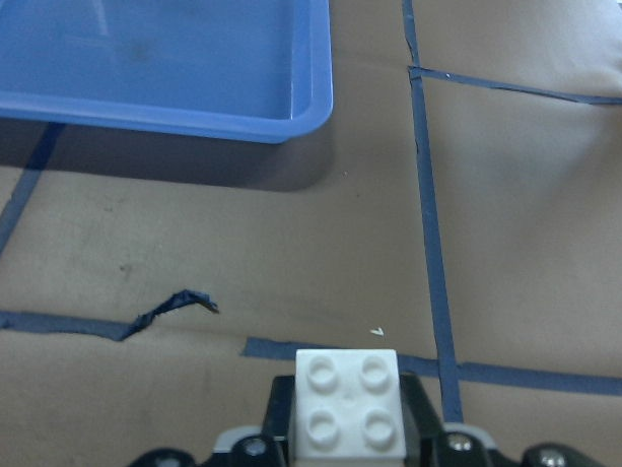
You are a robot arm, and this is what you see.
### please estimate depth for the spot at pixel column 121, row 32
35.4 centimetres

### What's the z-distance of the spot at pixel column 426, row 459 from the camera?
11.8 centimetres

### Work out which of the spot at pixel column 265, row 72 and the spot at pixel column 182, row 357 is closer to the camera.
the spot at pixel column 182, row 357

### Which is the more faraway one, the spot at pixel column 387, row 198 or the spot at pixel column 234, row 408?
the spot at pixel column 387, row 198

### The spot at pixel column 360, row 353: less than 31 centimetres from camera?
yes

